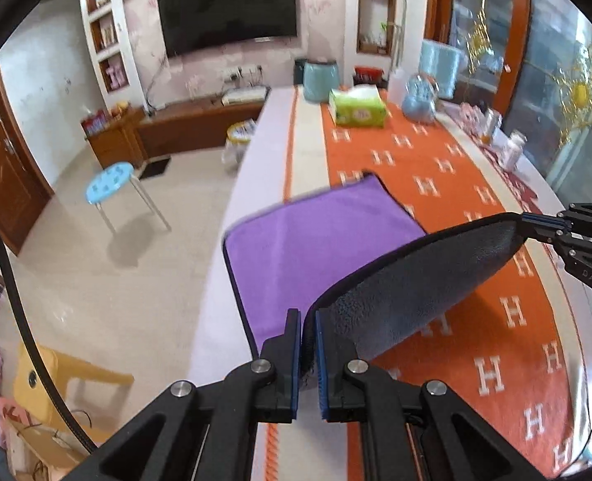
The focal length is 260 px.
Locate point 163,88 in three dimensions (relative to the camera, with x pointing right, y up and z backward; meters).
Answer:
(-1.244, 1.441, -1.842)

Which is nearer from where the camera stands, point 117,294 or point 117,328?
point 117,328

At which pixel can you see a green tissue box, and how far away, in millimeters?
[358, 110], 560 millimeters

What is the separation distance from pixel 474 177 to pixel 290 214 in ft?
1.435

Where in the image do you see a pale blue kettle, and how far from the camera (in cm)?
(418, 102), 58.8 cm

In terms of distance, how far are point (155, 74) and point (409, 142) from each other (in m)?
2.339

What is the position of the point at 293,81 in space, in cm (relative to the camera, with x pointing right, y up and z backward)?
(-2.5, 125.1, -173.1)

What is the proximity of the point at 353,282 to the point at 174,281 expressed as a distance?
129.4 cm

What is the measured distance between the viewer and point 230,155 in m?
1.608

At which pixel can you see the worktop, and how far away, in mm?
(271, 146), 534 mm

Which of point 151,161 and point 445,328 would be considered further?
point 151,161

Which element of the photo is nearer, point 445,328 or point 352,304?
point 352,304

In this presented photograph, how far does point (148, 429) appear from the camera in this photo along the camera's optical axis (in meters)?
0.046

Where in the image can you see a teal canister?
[321, 80]

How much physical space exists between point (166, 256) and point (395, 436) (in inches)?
59.05

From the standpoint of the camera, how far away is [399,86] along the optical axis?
64.5cm

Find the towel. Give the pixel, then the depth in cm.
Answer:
(313, 241), 35.3 cm

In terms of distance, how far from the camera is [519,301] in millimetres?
273

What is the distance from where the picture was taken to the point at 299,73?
1623 mm

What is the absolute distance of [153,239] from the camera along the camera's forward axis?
4.628 feet

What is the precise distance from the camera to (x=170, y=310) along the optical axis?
1121mm

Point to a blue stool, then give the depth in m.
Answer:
(110, 183), 1.016 m

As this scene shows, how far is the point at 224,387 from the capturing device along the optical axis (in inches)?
2.51
